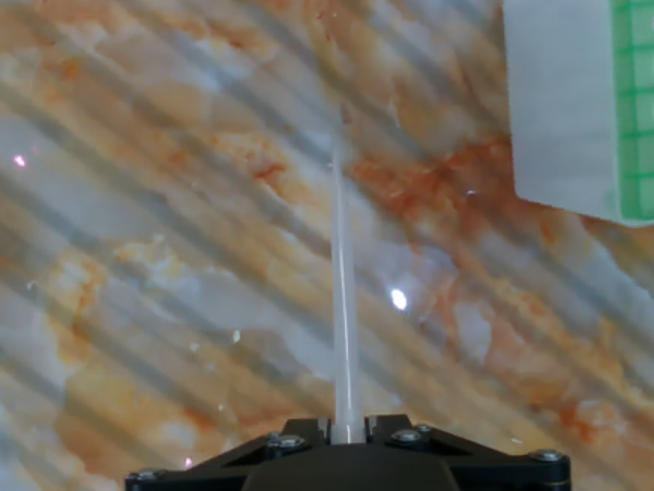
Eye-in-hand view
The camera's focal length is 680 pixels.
> Tell me the distance from the viewpoint to point (167, 383). Tell me briefly.
About 15.9 in from the camera.
> How far is point (312, 284) to point (206, 313)? Tell me briefly.
Around 2.5 in, point to point.
> Does point (135, 242) lie beyond 40 in of the camera?
no
